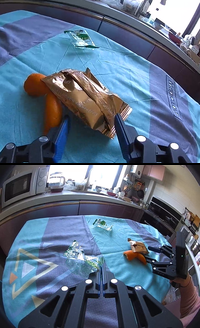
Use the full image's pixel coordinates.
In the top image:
What's the distance to the gold packet at (89, 101) from the camera position?

4.6 inches

Let me know how far beyond the point at (48, 124) the point at (183, 108) sits along the viewing direction.

5.9 inches

What distance separates the curled orange peel at (53, 111) from the camera?

4.2 inches

